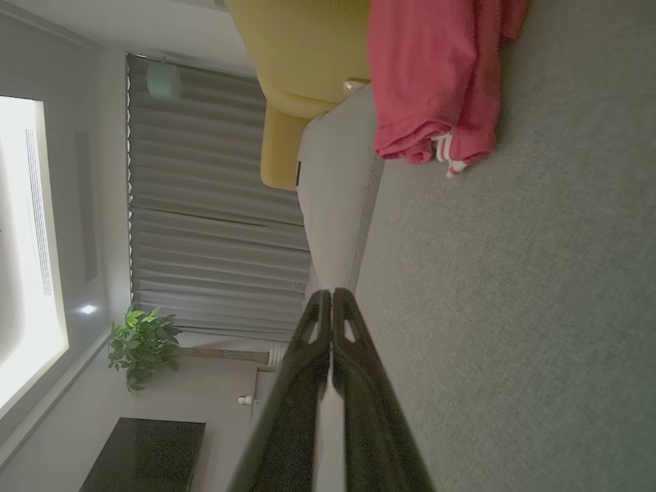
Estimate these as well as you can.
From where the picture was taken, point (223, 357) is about 3.7 meters away.
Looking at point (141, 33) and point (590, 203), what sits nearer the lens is point (590, 203).
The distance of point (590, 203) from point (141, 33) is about 3.0 meters.
